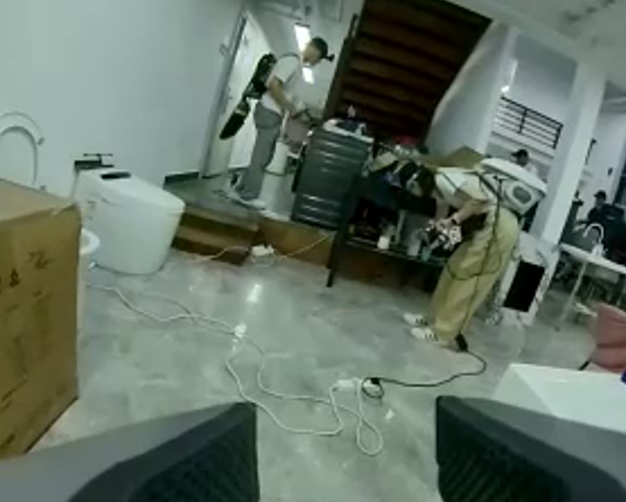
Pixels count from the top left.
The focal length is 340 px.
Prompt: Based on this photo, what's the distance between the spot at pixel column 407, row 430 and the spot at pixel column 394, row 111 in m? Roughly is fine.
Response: 4.0 m

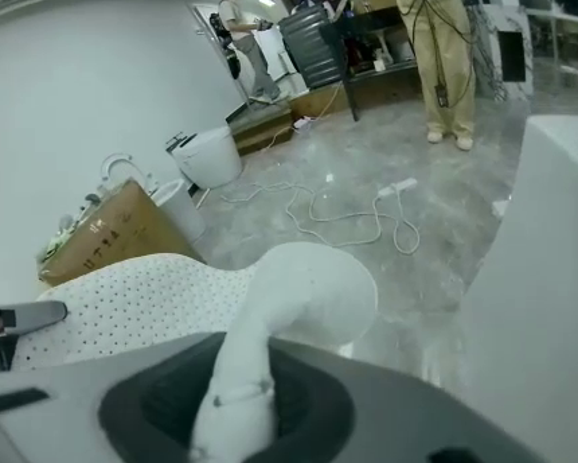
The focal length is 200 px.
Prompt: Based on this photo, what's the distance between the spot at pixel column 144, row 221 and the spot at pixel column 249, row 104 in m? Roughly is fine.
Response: 3.3 m

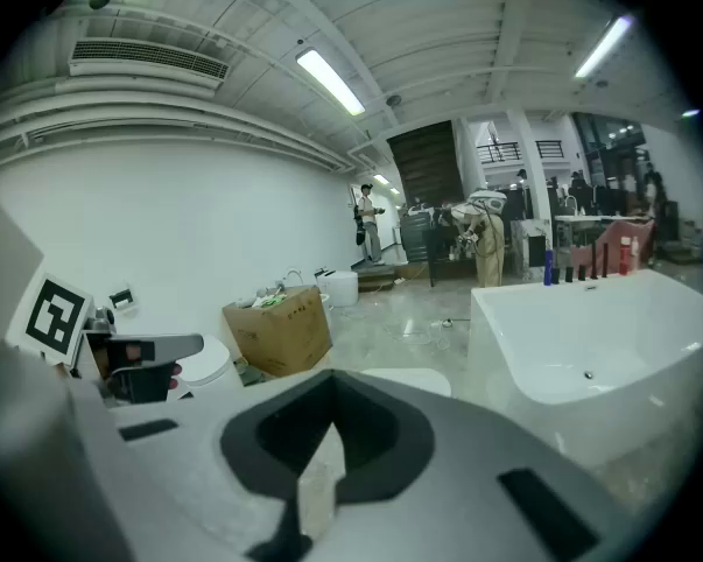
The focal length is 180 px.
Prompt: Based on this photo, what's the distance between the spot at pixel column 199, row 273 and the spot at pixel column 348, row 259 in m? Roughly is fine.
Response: 2.8 m

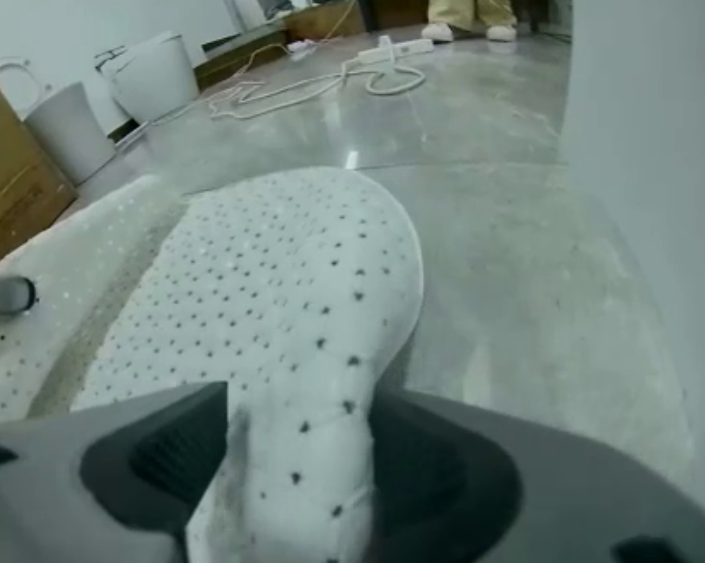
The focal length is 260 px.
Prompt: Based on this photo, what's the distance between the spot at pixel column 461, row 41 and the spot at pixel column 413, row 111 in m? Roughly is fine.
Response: 0.7 m

